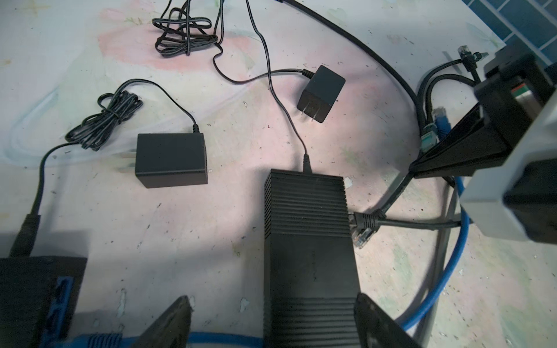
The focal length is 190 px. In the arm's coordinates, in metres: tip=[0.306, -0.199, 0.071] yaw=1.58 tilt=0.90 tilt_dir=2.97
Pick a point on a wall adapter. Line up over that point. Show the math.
Wall adapter: pixel (171, 157)
Spot straight below the gripper: (251, 296)
Error right in the image ≈ -0.068 m
Error up in the image ≈ 0.091 m
Image right, in the arm's axes = (cos(yaw), sin(yaw)) = (cos(1.58), sin(1.58)) = (-0.009, 1.000)
Image up, in the arm's axes = (-sin(yaw), cos(yaw)) = (-1.000, -0.009)
Move = error right × image right + error up × image up = -0.068 × (-0.009, 1.000) + 0.091 × (-1.000, -0.009) = (-0.090, -0.069) m
Goal = tip + move = (0.306, -0.199) + (-0.090, -0.069) = (0.216, -0.268) m
Length of the move = √((-0.090)² + (-0.069)²) = 0.113 m
Lined up before the move (within 0.02 m)? 0.113 ≥ 0.02, so no
